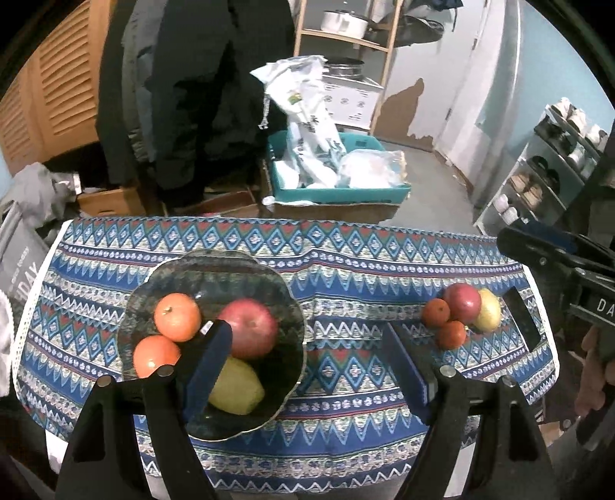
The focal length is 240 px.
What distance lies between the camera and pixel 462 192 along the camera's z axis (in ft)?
4.360

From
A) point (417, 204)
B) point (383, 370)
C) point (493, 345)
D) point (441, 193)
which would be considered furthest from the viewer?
point (441, 193)

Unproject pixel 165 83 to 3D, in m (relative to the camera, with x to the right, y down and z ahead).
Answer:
(-0.274, -0.343, 0.301)

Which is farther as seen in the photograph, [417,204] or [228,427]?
[417,204]

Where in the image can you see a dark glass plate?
[269,277]

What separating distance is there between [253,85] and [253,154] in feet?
0.637

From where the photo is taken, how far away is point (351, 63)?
0.604 meters

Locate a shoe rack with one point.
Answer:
(557, 169)

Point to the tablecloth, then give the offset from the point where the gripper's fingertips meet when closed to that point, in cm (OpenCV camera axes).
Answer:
[346,246], offset (6.6, -5.5, 24.5)

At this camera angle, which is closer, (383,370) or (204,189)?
(383,370)

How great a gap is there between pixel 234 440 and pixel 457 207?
4.953 ft

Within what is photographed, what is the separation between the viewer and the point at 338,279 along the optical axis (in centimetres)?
33.5

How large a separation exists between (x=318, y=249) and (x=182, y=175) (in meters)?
0.392

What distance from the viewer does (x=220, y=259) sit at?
0.309 metres

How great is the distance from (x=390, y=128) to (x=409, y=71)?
0.482 m

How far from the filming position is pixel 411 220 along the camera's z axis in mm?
1038

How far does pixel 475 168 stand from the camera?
4.260 feet

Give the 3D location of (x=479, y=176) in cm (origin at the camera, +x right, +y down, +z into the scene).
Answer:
(112.7, -53.5, 115.2)

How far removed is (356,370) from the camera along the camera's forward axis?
0.262 metres

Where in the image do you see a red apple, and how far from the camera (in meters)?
(462,302), 0.302 meters

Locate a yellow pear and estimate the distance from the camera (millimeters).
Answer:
[236, 392], 203 millimeters

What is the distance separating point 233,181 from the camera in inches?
29.31

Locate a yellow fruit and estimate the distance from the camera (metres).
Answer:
(489,315), 0.301 metres
